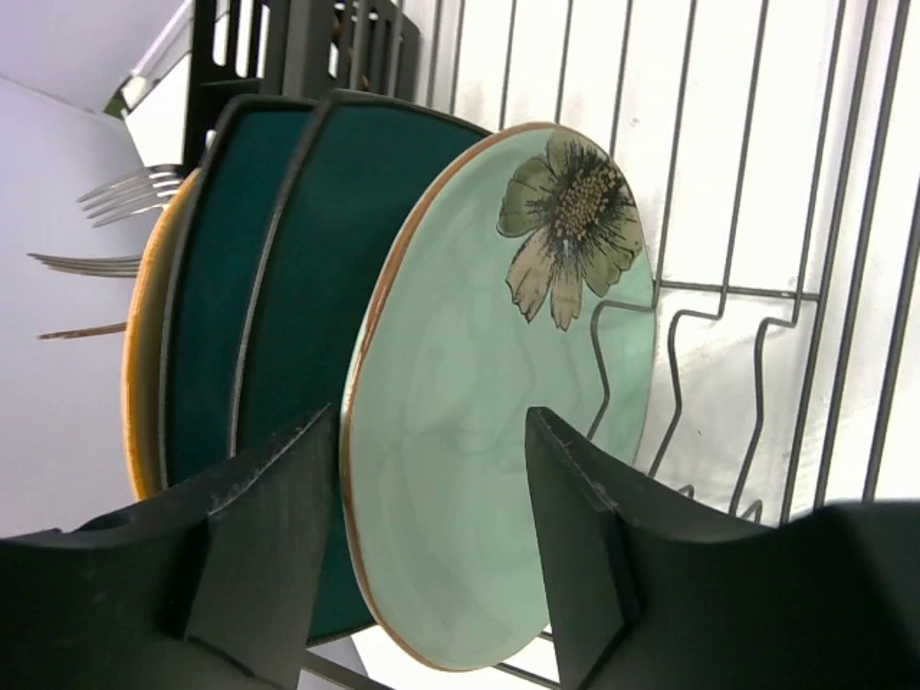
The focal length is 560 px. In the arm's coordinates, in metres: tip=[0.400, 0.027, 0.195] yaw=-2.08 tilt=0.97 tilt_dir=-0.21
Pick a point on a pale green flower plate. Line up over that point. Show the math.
Pale green flower plate: pixel (489, 417)
Going straight down, the gripper lands at: (470, 410)
Gap right in the image ≈ 0.002 m
Gap up in the image ≈ -0.003 m
Image right, in the arm's axes = (cos(yaw), sin(yaw)) = (cos(-2.08), sin(-2.08)) = (-0.487, -0.873)
Image up, in the arm's axes = (-sin(yaw), cos(yaw)) = (0.873, -0.487)
Move = gap right · image right + gap up · image up = 0.002 · (-0.487, -0.873) + (-0.003) · (0.873, -0.487) = (-0.004, 0.000) m
Goal = tip + move = (0.400, 0.027) + (-0.004, 0.000) = (0.396, 0.027) m
Distance to move = √((-0.004)² + 0.000²) = 0.004 m
Lined up to begin with (within 0.02 m)? 0.004 < 0.02, so yes
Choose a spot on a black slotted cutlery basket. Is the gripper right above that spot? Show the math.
Black slotted cutlery basket: pixel (302, 43)
Going straight down, the gripper lands at: (470, 410)
Gap right in the image ≈ -0.092 m
Gap up in the image ≈ 0.155 m
Image right, in the arm's axes = (cos(yaw), sin(yaw)) = (cos(-2.08), sin(-2.08)) = (-0.487, -0.873)
Image up, in the arm's axes = (-sin(yaw), cos(yaw)) = (0.873, -0.487)
Move = gap right · image right + gap up · image up = -0.092 · (-0.487, -0.873) + 0.155 · (0.873, -0.487) = (0.180, 0.005) m
Goal = tip + move = (0.400, 0.027) + (0.180, 0.005) = (0.580, 0.032) m
Distance to move = √(0.180² + 0.005²) = 0.180 m
Lined up (within 0.02 m)? 0.180 ≥ 0.02, so no
